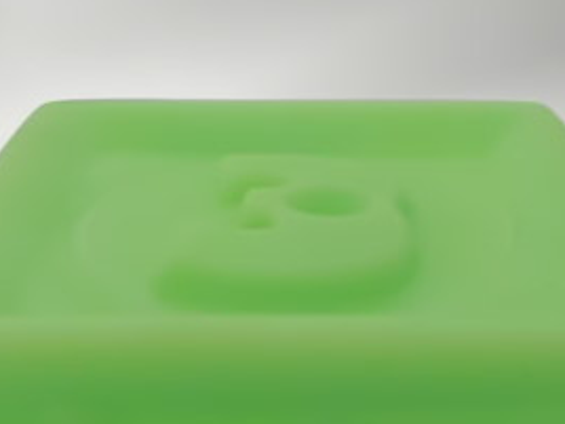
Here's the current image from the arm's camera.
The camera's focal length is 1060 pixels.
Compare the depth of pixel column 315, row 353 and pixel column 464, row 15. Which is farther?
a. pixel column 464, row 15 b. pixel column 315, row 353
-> a
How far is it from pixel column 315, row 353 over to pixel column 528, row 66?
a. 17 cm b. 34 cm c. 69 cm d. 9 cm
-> a
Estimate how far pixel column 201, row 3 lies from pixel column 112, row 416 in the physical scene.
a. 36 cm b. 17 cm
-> b
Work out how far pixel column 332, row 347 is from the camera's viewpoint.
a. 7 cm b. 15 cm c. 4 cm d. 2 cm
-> a
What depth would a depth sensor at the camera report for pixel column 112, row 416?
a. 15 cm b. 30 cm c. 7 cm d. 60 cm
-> c
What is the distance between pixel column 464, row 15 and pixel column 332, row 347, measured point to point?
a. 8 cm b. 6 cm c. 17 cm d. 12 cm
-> c
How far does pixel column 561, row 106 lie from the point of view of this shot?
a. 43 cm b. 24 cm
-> b
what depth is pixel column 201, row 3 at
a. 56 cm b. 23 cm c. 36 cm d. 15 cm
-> b
